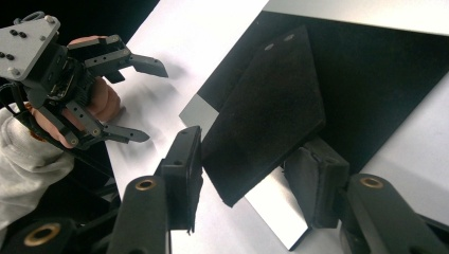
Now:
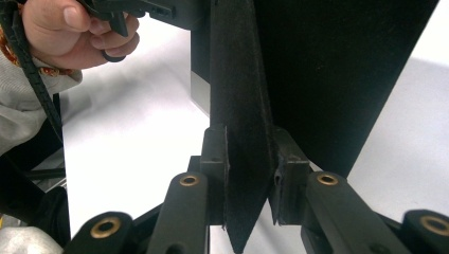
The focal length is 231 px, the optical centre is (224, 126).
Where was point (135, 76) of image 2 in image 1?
[151, 83]
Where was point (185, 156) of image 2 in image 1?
hidden
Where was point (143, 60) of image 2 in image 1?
hidden
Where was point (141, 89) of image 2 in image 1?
[159, 93]
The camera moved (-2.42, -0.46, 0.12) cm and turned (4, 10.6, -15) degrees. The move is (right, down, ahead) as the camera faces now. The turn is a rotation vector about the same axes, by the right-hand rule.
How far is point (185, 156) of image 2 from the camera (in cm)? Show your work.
In image 1: hidden, so can't triangulate
Estimated depth ≈ 18.4 cm
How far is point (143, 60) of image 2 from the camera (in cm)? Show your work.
In image 1: hidden, so can't triangulate
Estimated depth ≈ 31.5 cm
